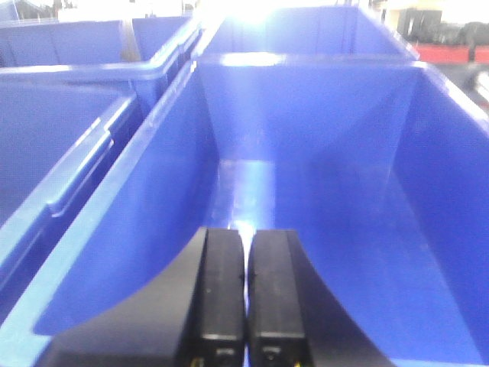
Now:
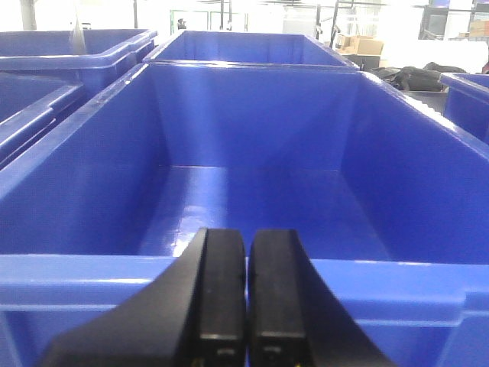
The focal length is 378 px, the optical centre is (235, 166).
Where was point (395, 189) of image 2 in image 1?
[450, 203]
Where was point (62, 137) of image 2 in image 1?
[123, 174]
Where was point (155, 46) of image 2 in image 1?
[202, 31]
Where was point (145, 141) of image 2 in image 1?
[195, 143]
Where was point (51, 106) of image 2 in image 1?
[109, 129]
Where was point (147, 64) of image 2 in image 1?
[196, 63]
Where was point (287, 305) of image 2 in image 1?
on the gripper
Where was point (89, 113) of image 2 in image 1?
[144, 140]
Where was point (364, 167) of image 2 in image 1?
[419, 170]
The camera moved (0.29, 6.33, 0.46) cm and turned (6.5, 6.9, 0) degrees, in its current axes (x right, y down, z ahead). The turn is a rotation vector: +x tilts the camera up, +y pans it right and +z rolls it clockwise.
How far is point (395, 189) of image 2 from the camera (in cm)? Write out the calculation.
Same point in image 1: (450, 203)
Lens distortion: small
Corrected for the turn = (450, 203) rotated by (-6.5, -6.9, 0) degrees = (396, 244)
Disparity in y = 244 - 189 = 55 px
Pixels from centre = 244 - 166 = 78 px
Depth = (focal length * move down - pixels from centre * move ahead) / disparity = (378 * 6.33 - 78 * 0.46) / 55 = (2392.74 - 35.88) / 55 = 2356.86 / 55 = 42.9 cm
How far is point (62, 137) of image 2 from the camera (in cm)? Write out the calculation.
Same point in image 1: (123, 174)
Lens distortion: small
Corrected for the turn = (123, 174) rotated by (-6.5, -6.9, 0) degrees = (70, 219)
Disparity in y = 219 - 137 = 82 px
Pixels from centre = 219 - 166 = 53 px
Depth = (focal length * move down - pixels from centre * move ahead) / disparity = (378 * 6.33 - 53 * 0.46) / 82 = (2392.74 - 24.38) / 82 = 2368.36 / 82 = 28.9 cm
